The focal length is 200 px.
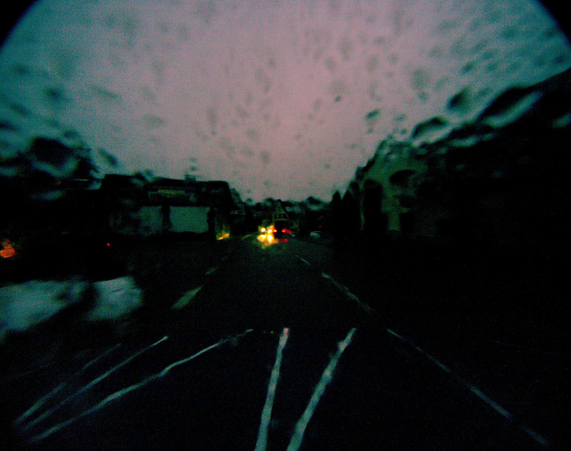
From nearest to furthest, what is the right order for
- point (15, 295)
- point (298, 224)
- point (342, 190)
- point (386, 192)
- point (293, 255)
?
point (15, 295) → point (293, 255) → point (342, 190) → point (386, 192) → point (298, 224)

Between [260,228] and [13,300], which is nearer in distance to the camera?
[13,300]

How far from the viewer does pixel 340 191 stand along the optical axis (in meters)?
15.8

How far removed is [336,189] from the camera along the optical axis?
16.0 metres

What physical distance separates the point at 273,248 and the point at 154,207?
14385 millimetres

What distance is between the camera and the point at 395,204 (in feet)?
54.2

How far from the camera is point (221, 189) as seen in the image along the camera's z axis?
120ft

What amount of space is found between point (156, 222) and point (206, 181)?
690 inches

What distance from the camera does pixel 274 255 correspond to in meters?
11.5

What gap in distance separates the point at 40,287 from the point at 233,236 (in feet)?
87.4

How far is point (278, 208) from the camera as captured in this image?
56399 millimetres

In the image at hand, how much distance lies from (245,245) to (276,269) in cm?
1079

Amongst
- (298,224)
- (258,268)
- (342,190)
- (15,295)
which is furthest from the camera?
(298,224)

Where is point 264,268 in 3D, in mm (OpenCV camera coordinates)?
(-905, 1643, 8002)

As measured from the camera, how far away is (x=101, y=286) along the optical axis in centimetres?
576

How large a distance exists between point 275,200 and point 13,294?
5475cm

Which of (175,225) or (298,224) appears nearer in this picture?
(175,225)

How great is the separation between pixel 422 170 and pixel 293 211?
172ft

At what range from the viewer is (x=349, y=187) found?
4249cm

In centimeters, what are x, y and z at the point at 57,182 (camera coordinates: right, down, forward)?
(-5360, -1047, 4682)

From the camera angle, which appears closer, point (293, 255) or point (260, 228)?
point (293, 255)

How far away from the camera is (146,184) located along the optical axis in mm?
31242

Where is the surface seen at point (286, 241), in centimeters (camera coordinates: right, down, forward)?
(1, 151, 2180)
